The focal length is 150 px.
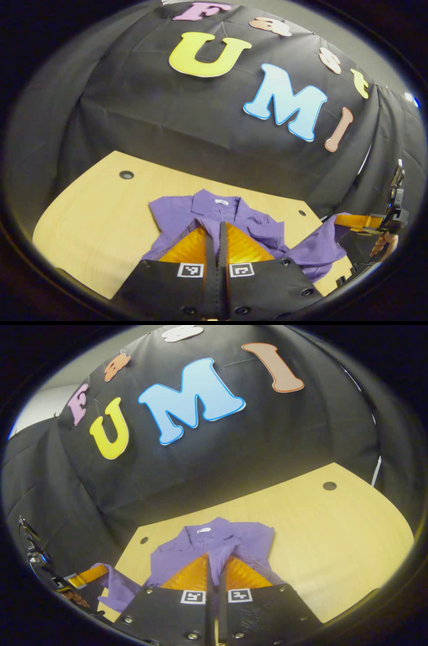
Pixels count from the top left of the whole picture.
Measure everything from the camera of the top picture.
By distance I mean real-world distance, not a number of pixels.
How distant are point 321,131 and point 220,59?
25.14 inches

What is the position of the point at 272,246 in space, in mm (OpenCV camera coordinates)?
(173, 287, 320)

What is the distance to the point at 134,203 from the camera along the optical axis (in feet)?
1.205

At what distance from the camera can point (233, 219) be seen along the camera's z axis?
0.437 m

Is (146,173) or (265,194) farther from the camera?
(265,194)

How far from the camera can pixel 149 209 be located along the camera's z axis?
1.221 feet

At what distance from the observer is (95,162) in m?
0.670

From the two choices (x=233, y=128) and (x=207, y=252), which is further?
(x=233, y=128)

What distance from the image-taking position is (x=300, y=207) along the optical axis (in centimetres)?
66.7

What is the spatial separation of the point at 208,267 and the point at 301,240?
1.871ft

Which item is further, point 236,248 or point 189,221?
point 189,221

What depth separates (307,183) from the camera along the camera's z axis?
2.310ft

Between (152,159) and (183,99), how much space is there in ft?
1.156

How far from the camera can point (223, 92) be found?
552mm

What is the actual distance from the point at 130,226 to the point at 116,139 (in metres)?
0.552

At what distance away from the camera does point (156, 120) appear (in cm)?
59.0

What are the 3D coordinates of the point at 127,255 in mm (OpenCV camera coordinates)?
(-195, 239, 202)
